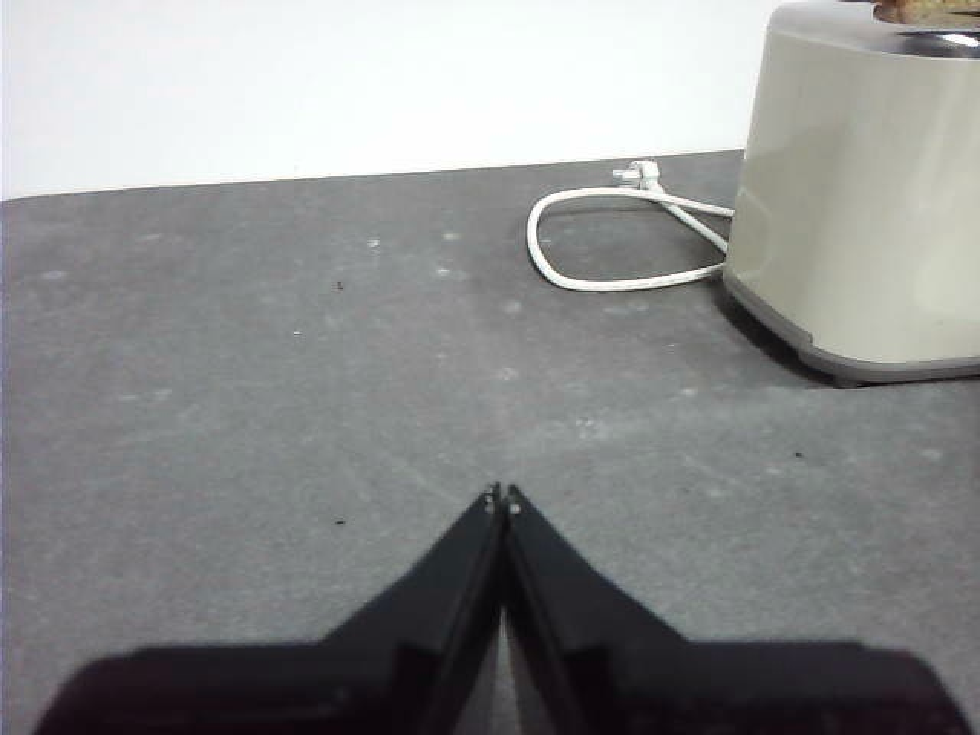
Along the approach axis, how far is the toaster ahead of the jaws?
A: 45.1 centimetres B: 22.8 centimetres
B
How far must the end effector travel sideways and vertically to aim directly at the toaster?
A: 17.4 centimetres left, 1.0 centimetres up B: 17.4 centimetres right, 1.0 centimetres up
B
